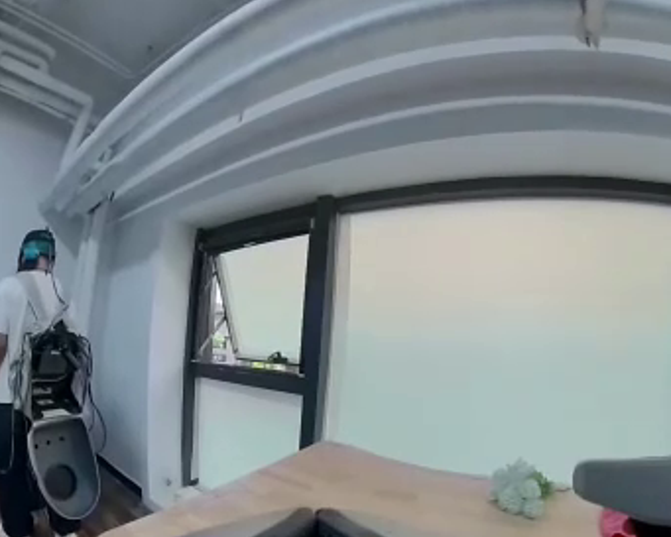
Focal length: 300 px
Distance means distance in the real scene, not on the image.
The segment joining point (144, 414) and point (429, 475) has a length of 1.515 metres.
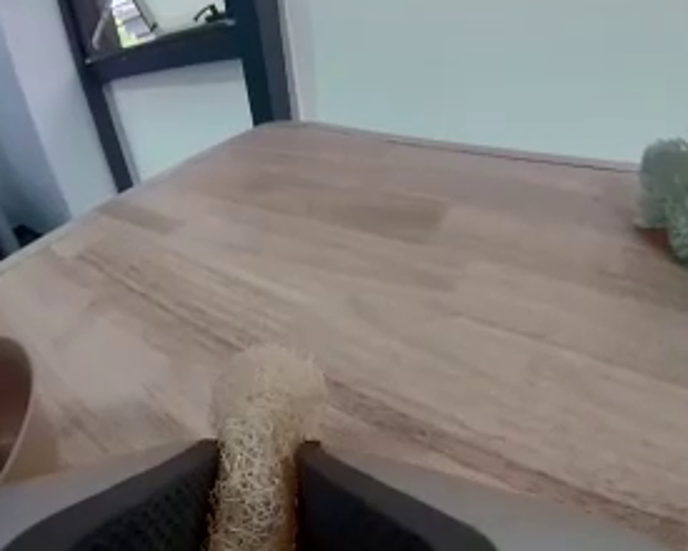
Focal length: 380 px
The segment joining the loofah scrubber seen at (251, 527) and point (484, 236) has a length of 0.265 metres.
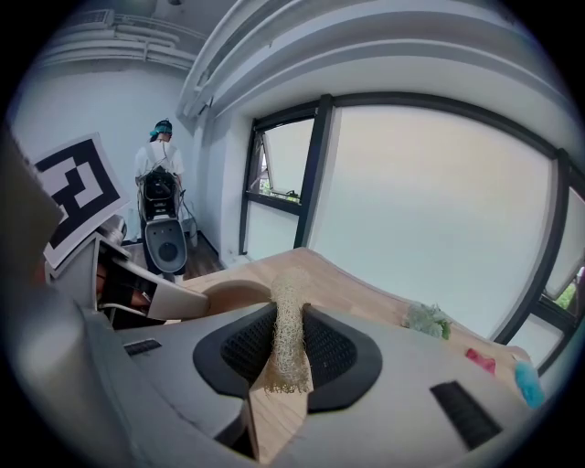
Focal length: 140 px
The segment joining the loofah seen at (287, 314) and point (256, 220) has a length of 1.511 metres.
